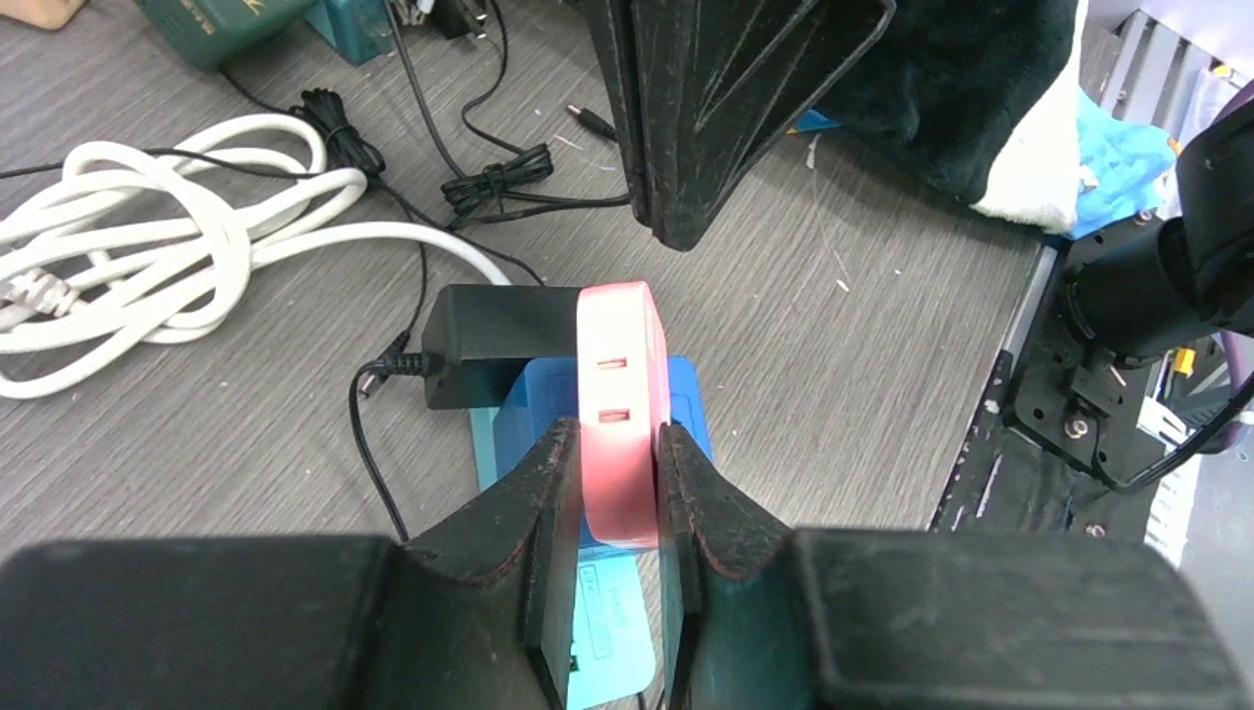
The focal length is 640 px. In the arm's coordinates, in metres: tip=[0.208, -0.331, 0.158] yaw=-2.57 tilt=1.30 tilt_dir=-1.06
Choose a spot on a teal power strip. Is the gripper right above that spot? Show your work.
Teal power strip: pixel (611, 654)
Spot straight below the gripper: (616, 435)
Gap right in the picture: about 0.019 m
Gap up in the picture: about -0.048 m
Picture right, in the arm's axes = (cos(yaw), sin(yaw)) = (cos(-2.57), sin(-2.57)) = (-0.841, -0.541)
Picture up, in the arm's axes = (-sin(yaw), cos(yaw)) = (0.541, -0.841)
Move = gap right * picture right + gap up * picture up = 0.019 * (-0.841, -0.541) + (-0.048) * (0.541, -0.841) = (-0.042, 0.030) m
New position = tip + move = (0.208, -0.331) + (-0.042, 0.030) = (0.166, -0.301) m
Length of the move = sqrt((-0.042)^2 + 0.030^2) = 0.052 m
Lined up (within 0.02 m)? 0.052 >= 0.02, so no
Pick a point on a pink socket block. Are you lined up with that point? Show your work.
Pink socket block: pixel (624, 385)
Spot straight below the gripper: (616, 435)
Gap right in the picture: about 0.000 m
Gap up in the picture: about 0.009 m
Picture right, in the arm's axes = (cos(yaw), sin(yaw)) = (cos(-2.57), sin(-2.57)) = (-0.841, -0.541)
Picture up, in the arm's axes = (-sin(yaw), cos(yaw)) = (0.541, -0.841)
Move = gap right * picture right + gap up * picture up = 0.000 * (-0.841, -0.541) + 0.009 * (0.541, -0.841) = (0.005, -0.008) m
New position = tip + move = (0.208, -0.331) + (0.005, -0.008) = (0.213, -0.339) m
Length of the move = sqrt(0.005^2 + (-0.008)^2) = 0.009 m
Lined up (within 0.02 m)? 0.009 < 0.02, so yes
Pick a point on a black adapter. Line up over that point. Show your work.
Black adapter: pixel (499, 326)
Spot straight below the gripper: (616, 435)
Gap right in the picture: about -0.029 m
Gap up in the picture: about 0.052 m
Picture right, in the arm's axes = (cos(yaw), sin(yaw)) = (cos(-2.57), sin(-2.57)) = (-0.841, -0.541)
Picture up, in the arm's axes = (-sin(yaw), cos(yaw)) = (0.541, -0.841)
Move = gap right * picture right + gap up * picture up = -0.029 * (-0.841, -0.541) + 0.052 * (0.541, -0.841) = (0.053, -0.028) m
New position = tip + move = (0.208, -0.331) + (0.053, -0.028) = (0.261, -0.359) m
Length of the move = sqrt(0.053^2 + (-0.028)^2) = 0.060 m
Lined up before moving (within 0.02 m)? 0.060 >= 0.02, so no
